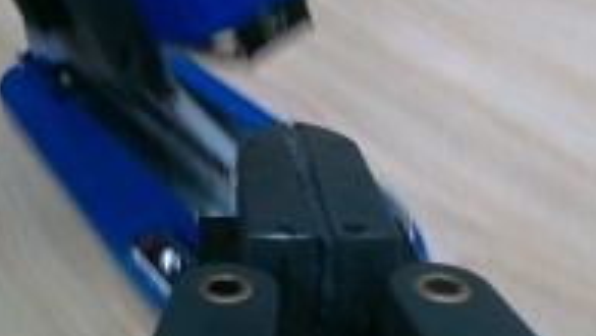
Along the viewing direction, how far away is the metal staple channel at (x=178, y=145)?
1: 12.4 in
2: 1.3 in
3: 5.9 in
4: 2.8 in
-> 3: 5.9 in
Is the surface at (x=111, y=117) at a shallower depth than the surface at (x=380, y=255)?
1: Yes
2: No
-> 2: No
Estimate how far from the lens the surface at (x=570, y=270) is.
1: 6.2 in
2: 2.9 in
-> 1: 6.2 in
